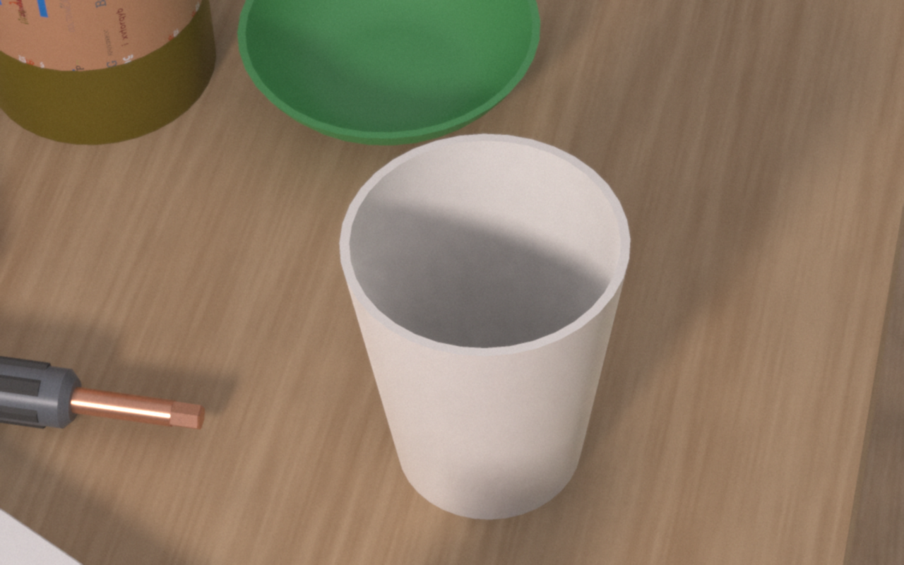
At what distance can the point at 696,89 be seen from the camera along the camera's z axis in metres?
0.959

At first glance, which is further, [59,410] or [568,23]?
[568,23]

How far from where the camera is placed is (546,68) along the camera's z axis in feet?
3.176

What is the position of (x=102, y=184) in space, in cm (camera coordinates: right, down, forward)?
(-12.9, -3.6, 93.6)

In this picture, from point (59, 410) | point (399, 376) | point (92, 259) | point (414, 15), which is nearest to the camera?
point (399, 376)

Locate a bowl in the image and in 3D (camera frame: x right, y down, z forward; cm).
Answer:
[387,62], at (-2.5, -8.4, 96.7)

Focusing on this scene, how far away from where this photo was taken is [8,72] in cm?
93.2

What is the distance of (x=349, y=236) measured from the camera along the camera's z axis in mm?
778

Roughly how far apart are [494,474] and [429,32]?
0.230 metres

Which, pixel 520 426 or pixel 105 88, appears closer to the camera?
pixel 520 426

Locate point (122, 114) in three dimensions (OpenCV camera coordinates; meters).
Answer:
(-0.122, -0.062, 0.938)

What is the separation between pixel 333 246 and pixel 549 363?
0.572 feet

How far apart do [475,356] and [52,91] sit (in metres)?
0.254

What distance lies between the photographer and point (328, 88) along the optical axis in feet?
3.145

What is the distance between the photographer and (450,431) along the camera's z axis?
79.0 cm

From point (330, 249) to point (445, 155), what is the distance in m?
0.121

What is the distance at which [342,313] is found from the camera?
2.934 feet

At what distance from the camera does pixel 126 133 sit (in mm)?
947
